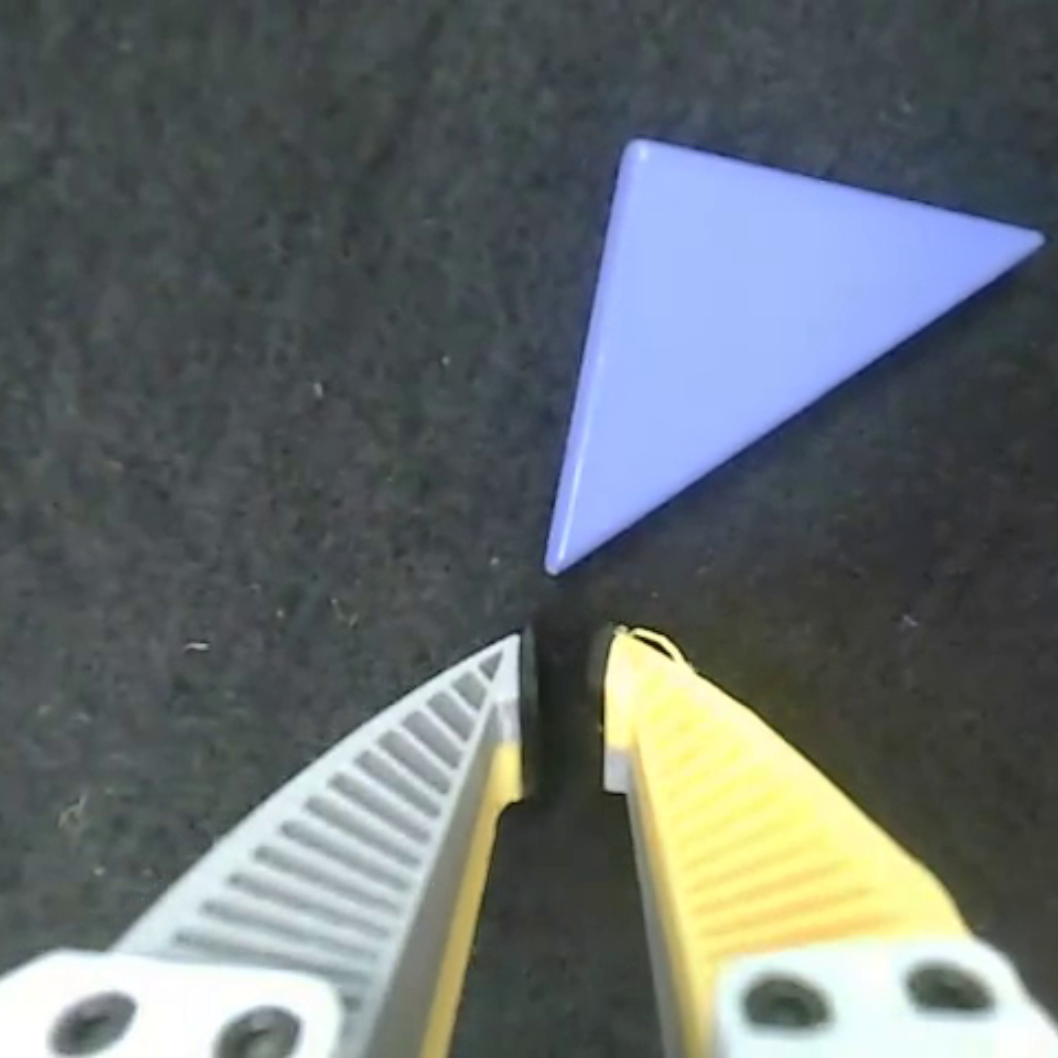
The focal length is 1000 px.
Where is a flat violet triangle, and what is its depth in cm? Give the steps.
Location: (752, 333)
Opposite edges: (623, 151), (799, 411)
Apparent size = sqrt((799 - 623)^2 + (411 - 151)^2) = 314 px
Actual size: about 3.5 cm
Distance = focal length * actual size / apparent size = 1000 * 3.5 / 314 = 11.1 cm
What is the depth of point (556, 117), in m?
0.113
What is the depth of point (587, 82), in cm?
11.3
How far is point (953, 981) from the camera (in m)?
0.073
